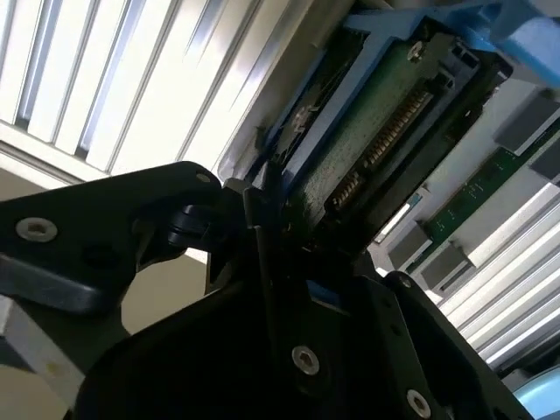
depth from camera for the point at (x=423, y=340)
100 mm.
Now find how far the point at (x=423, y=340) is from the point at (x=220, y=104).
184 mm.
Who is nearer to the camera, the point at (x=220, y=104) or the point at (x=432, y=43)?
The point at (x=432, y=43).
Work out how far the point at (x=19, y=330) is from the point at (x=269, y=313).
47 mm.
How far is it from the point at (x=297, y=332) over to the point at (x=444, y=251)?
233 mm.
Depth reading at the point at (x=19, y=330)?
63 mm.
